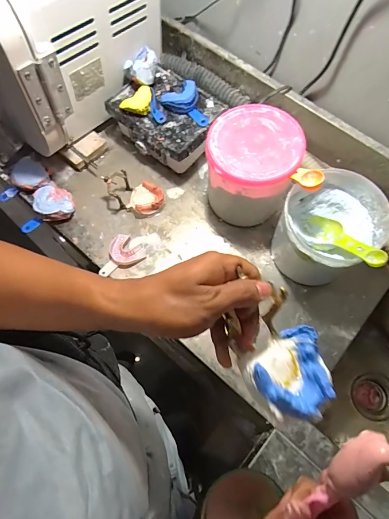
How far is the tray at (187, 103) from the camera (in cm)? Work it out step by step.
Opposite edges: (186, 79), (203, 127)
Physical span: about 10.2 cm
Span in pixels = sqrt((203 - 186)^2 + (127 - 79)^2) = 51 px
Focal length: about 320 px
Distance = focal length * physical span / span in pixels = 320 * 10.2 / 51 = 64.0 cm
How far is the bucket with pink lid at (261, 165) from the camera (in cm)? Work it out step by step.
Opposite edges: (254, 103), (254, 226)
Physical span: about 23.3 cm
Span in pixels = 226 - 103 = 123 px
Distance = focal length * physical span / span in pixels = 320 * 23.3 / 123 = 60.6 cm
